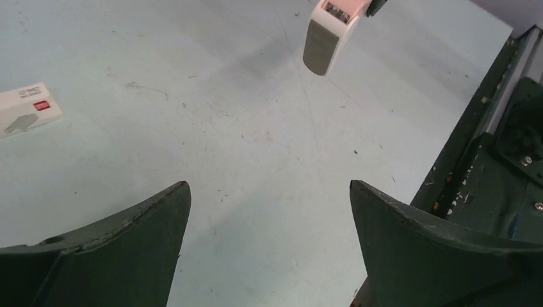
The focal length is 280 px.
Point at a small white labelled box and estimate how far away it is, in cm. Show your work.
Location: (29, 109)
Edge pixels: (19, 88), (32, 128)
Size in the image = √((32 - 19)² + (128 - 88)²) = 42 px
Actual size ≈ 3.1 cm
Distance = focal length × actual size / size in the image = 280 × 3.1 / 42 = 20.7 cm
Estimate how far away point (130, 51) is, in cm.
27.7
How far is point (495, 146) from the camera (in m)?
0.32
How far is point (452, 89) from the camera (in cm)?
37.2
